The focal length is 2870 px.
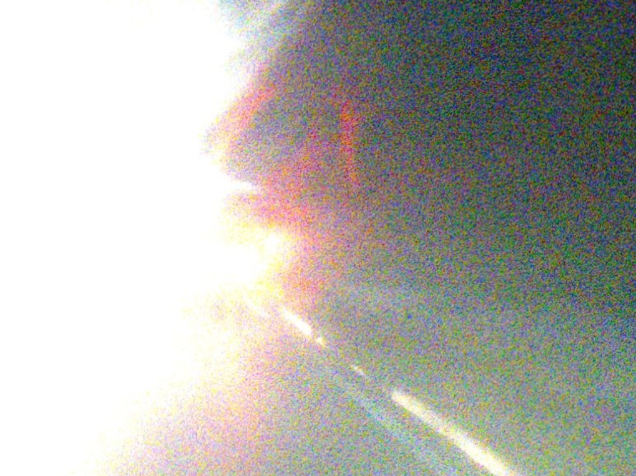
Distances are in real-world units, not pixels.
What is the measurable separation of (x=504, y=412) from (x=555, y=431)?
202 centimetres

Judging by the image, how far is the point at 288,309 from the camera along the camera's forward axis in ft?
108

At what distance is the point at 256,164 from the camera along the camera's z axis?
32975mm

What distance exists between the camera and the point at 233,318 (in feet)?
108

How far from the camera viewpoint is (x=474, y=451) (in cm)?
1694

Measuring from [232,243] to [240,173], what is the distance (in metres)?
0.80

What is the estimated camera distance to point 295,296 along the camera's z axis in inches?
1297

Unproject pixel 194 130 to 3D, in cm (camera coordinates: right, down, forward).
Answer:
(-141, -123, 3290)

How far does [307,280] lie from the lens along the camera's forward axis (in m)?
33.0

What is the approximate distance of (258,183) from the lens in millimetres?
32986

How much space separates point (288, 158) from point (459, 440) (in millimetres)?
16111

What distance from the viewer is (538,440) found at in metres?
16.0

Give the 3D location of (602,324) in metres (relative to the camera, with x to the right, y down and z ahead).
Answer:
(2.63, 0.80, 26.86)

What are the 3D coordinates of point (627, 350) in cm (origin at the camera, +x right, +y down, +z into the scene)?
(248, 90, 2324)

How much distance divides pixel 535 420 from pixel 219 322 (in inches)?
666

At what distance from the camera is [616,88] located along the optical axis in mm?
43380
